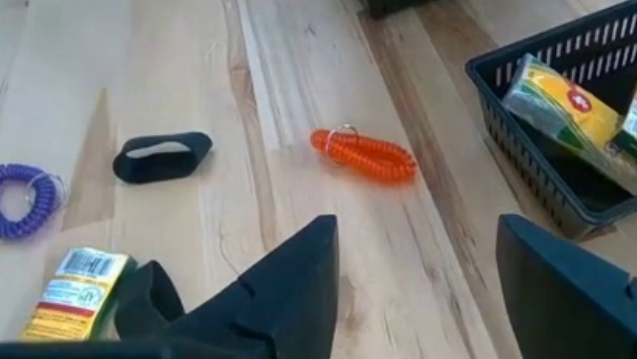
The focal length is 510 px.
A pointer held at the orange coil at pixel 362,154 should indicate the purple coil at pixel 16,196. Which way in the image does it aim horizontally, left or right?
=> left
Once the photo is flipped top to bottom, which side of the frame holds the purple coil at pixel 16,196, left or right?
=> left
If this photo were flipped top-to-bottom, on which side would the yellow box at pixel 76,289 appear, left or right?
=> left
